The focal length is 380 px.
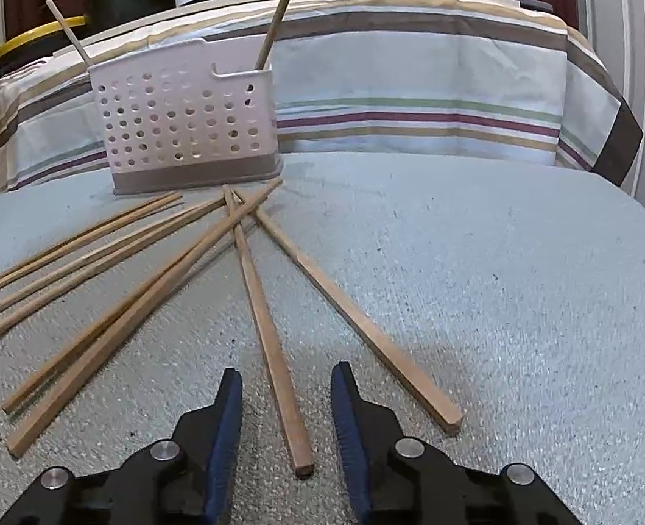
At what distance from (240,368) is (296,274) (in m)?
0.068

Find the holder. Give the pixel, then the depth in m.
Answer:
(190, 120), 0.317 m

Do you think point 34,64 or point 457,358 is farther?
point 34,64

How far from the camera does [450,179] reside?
328mm

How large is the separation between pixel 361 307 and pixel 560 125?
1.518 feet

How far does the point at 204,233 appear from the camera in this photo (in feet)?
0.790

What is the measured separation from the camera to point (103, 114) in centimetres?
31.3

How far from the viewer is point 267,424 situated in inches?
4.49

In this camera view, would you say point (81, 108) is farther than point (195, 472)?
Yes

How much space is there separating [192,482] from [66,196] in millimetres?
435

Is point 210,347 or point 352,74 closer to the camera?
point 210,347

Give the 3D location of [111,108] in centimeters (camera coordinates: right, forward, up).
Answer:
(-20.7, 30.8, 16.0)

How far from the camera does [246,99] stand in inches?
12.30

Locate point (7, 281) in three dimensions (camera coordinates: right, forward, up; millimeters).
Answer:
(-228, 199, -10)

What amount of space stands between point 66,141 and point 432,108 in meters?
0.630

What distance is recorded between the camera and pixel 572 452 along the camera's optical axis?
92mm

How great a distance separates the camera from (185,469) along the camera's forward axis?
6.6 centimetres

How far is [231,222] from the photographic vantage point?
24.5cm
